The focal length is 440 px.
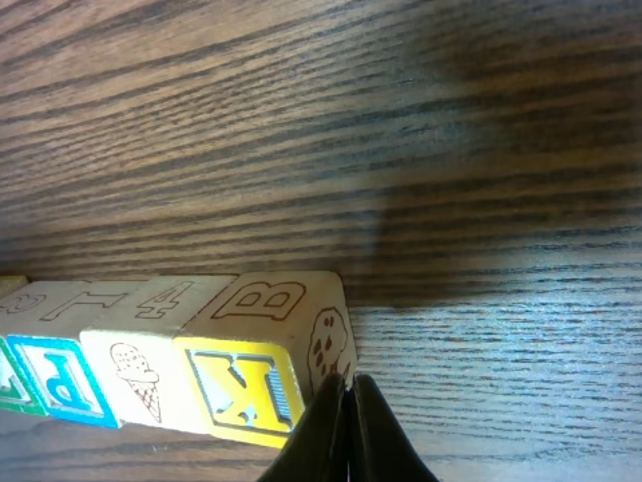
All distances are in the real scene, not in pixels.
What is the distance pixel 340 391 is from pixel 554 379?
0.054 m

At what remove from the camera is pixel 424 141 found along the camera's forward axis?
8.8 centimetres

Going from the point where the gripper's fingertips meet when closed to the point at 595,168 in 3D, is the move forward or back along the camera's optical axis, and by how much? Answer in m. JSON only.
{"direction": "back", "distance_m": 0.017}

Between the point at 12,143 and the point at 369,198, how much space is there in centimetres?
11.2

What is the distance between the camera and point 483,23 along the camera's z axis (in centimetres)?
7.5

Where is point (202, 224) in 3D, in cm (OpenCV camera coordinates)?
(-3.2, -0.5, 11.9)

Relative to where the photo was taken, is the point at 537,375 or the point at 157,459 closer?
the point at 537,375

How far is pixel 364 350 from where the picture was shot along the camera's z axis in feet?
0.382

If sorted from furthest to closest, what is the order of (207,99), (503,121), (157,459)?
1. (157,459)
2. (207,99)
3. (503,121)

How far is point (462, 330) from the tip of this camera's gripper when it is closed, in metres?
0.032

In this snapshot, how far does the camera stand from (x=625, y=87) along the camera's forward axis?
0.071 m

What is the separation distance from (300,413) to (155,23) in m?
0.091

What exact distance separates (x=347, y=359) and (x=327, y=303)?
0.75 inches

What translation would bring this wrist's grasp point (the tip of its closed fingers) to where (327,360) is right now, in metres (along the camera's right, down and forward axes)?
(-0.004, -0.007, 0.003)

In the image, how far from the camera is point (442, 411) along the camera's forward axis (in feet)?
0.379

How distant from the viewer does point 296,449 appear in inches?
2.45

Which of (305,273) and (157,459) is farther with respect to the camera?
(157,459)

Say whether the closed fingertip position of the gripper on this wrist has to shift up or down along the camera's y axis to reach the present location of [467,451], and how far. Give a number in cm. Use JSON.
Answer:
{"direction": "down", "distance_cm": 2.4}

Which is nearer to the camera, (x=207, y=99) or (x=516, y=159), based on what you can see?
(x=516, y=159)

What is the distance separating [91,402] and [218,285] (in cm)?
4.6

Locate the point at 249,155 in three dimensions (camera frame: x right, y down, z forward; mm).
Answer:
(-17, -20, 105)

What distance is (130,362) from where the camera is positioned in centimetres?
10.3

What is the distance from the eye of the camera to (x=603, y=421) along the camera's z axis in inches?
3.86

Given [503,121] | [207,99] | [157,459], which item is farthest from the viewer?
[157,459]

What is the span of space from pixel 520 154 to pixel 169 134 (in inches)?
3.26

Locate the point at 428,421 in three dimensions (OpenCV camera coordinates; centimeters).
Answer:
(3.0, 5.0, 11.9)

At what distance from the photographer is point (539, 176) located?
0.269ft
